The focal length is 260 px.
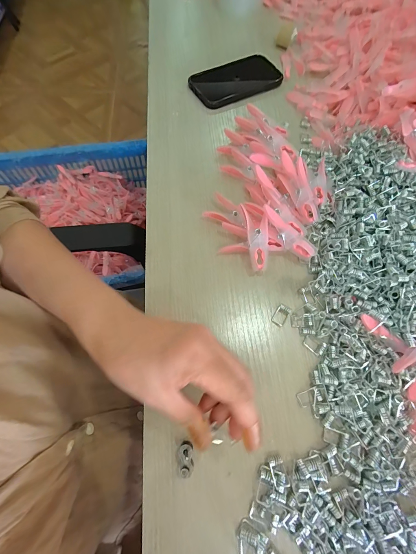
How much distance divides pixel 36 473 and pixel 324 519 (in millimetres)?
223

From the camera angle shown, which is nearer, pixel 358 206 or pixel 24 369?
pixel 24 369

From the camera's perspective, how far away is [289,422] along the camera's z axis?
248mm

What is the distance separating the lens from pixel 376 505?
219 mm

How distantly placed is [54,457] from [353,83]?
0.610 m

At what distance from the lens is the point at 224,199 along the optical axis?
0.343 m

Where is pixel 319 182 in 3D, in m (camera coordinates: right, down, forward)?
(0.143, -0.122, 0.337)

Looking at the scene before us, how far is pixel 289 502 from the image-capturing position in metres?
0.221

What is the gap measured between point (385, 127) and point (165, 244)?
341 millimetres

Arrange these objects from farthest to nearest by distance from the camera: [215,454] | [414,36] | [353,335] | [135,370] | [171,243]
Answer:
[414,36], [171,243], [353,335], [215,454], [135,370]

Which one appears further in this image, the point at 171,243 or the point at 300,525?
the point at 171,243

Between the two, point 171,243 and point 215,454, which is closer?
point 215,454

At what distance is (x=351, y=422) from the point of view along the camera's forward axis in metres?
0.245

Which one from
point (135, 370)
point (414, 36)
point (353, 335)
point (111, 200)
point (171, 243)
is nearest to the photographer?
point (135, 370)

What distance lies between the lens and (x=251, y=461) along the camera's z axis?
233 mm

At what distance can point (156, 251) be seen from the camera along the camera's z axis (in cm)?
30.8

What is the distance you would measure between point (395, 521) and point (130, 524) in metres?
0.283

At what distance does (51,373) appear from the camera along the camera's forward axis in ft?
0.716

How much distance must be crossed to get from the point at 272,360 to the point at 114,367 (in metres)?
0.159

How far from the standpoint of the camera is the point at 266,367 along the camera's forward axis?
0.874 feet

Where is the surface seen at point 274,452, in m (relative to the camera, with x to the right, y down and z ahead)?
(0.060, 0.158, 0.236)

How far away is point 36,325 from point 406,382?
1.150ft

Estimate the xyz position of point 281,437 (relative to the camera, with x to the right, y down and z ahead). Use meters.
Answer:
(0.068, 0.148, 0.242)
